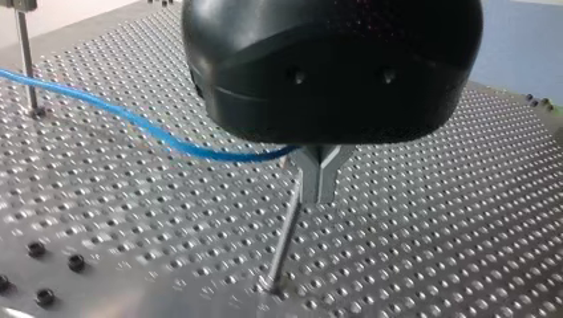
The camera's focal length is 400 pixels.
the post at (286,241) or the spot at (276,166) nearer to camera The post at (286,241).
the spot at (149,269) or the spot at (482,269) nearer to camera The spot at (149,269).
the spot at (202,269) or the spot at (535,244) nearer to camera The spot at (202,269).
Depth of the spot at (108,89) from the viewer? ~47.7 cm.
Find the distance between the spot at (149,269) and the post at (286,241). ~9.7 cm.
Along the viewing direction, how far away is the spot at (425,179)? ~45.5 cm.
